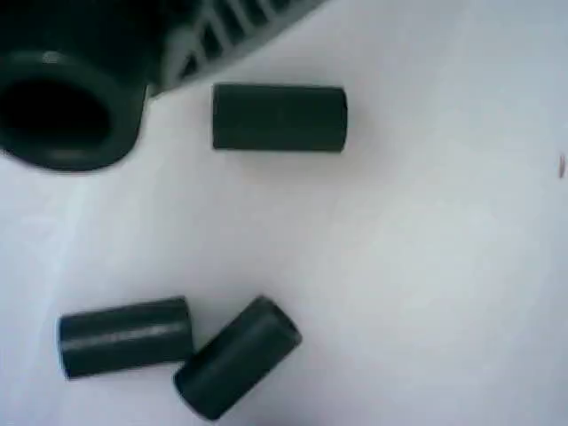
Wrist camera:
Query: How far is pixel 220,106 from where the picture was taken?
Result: About 116 mm.
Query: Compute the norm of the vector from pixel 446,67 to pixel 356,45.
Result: About 31 mm.
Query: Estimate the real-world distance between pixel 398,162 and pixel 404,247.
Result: About 34 mm.
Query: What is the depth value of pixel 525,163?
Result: About 147 mm.
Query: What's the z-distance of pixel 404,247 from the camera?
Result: About 156 mm.
